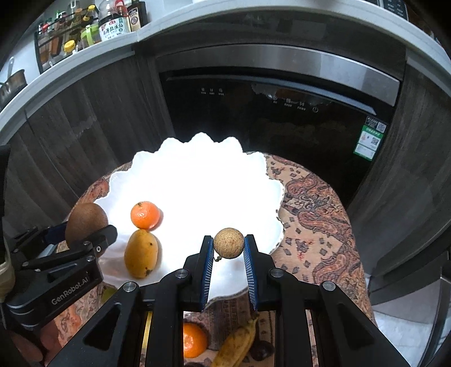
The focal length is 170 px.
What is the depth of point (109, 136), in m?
0.412
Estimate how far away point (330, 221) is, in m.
0.237
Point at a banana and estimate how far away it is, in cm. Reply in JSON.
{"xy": [241, 335], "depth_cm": 13.9}
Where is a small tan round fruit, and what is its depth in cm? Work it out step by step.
Position in the image: (229, 240)
Opposite edges: (226, 228), (231, 258)
Size in pixels = √((231 - 226)² + (258 - 228)²) = 30 px
True size ≈ 2.1 cm
Distance = focal length · true size / size in pixels = 170 · 2.1 / 30 = 11.9 cm
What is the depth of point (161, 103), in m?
0.495
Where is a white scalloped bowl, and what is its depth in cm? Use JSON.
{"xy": [205, 186], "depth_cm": 29.1}
